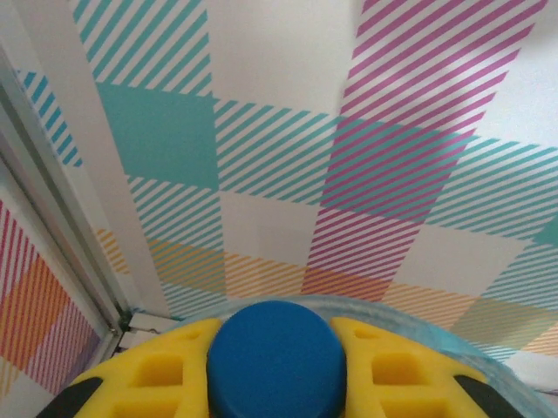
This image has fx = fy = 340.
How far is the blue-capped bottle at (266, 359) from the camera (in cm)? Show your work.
Physical span: about 3.0 cm
Opposite edges: (207, 359), (344, 359)
Span in pixels = 344 - 207 = 137 px
Depth = focal length * physical span / span in pixels = 340 * 3.0 / 137 = 7.4 cm
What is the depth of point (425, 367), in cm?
6.9
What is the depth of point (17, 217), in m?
0.309
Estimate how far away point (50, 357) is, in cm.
39.0
